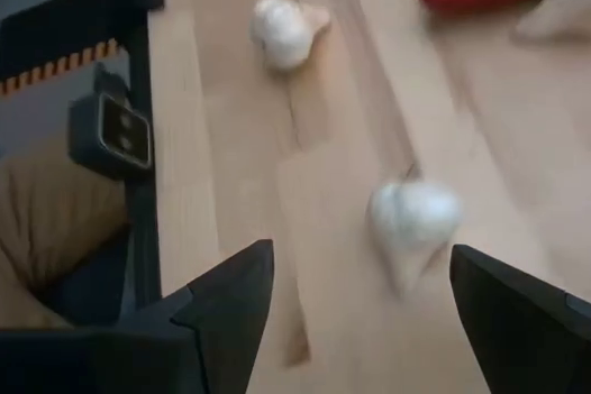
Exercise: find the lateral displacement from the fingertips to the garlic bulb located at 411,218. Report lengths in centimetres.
2.7 cm to the right
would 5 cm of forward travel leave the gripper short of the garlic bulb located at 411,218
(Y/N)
Y
